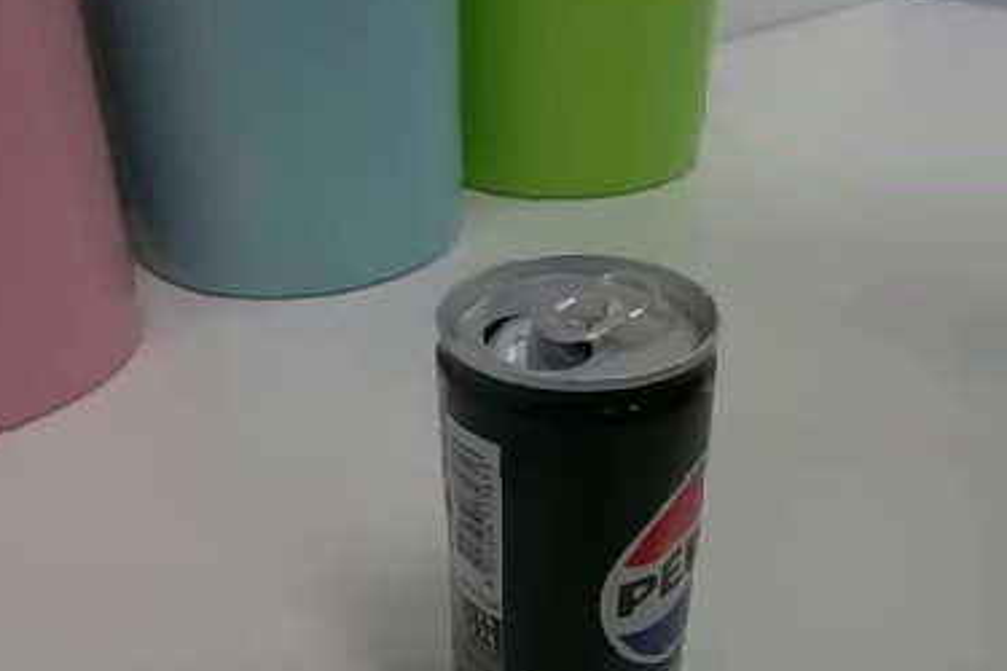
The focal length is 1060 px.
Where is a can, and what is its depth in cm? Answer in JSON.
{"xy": [576, 433], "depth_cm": 17.9}
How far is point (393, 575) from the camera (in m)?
0.294
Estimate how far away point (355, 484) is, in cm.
33.1
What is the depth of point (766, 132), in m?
0.603
